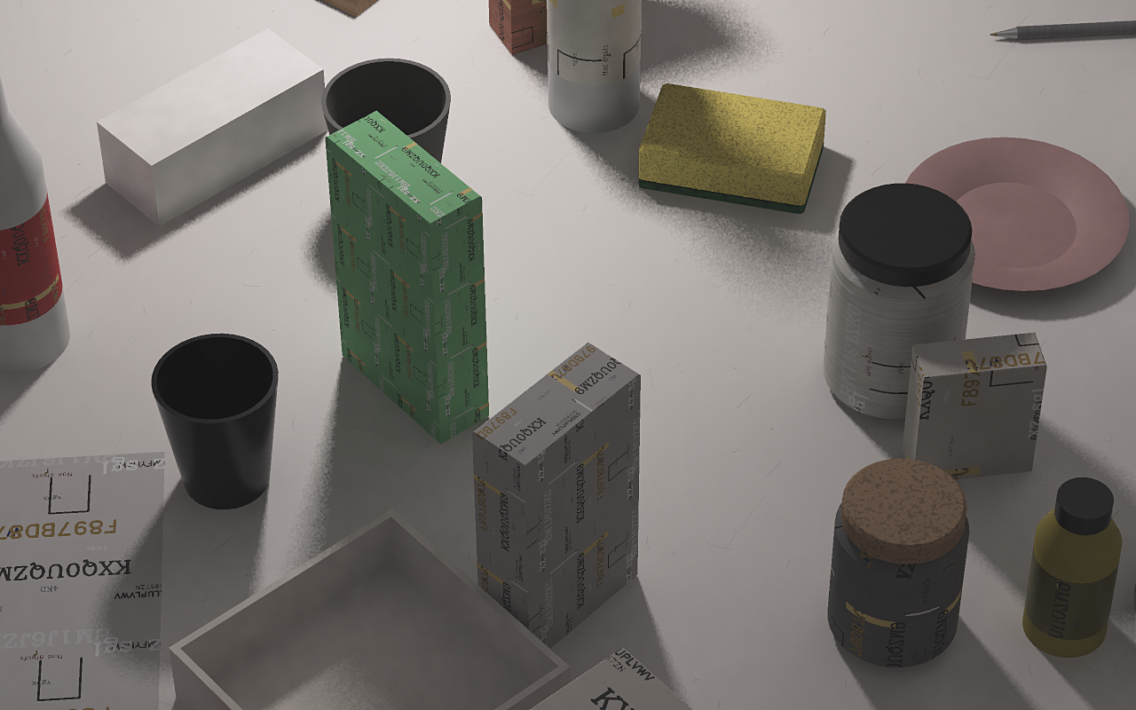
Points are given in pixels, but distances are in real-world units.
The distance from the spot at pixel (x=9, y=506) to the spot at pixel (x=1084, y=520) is 0.61 meters.
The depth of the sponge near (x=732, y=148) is 1.96 meters.
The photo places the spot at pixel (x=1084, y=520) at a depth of 1.64 meters.
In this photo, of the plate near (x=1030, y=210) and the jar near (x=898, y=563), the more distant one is the plate.
